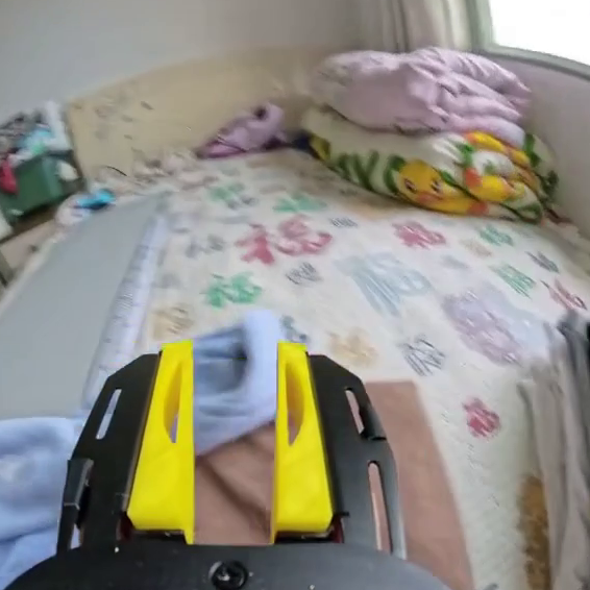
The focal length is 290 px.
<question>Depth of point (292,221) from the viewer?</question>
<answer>0.713m</answer>
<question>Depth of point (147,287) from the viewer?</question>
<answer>0.535m</answer>
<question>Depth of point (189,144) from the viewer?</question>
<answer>1.608m</answer>
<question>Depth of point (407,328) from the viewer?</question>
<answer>0.404m</answer>
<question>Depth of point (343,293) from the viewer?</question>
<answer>0.471m</answer>
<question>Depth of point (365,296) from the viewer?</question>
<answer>0.464m</answer>
